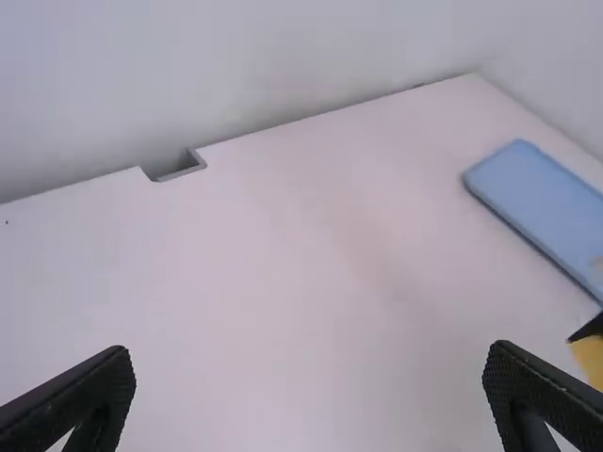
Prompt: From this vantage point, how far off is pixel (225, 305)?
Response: The camera sees pixel (225, 305) at a depth of 321 millimetres.

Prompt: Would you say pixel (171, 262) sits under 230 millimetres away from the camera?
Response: no

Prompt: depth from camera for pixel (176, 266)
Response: From where the picture was taken, pixel (176, 266) is about 330 millimetres away.

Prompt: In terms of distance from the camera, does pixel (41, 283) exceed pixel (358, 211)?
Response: no

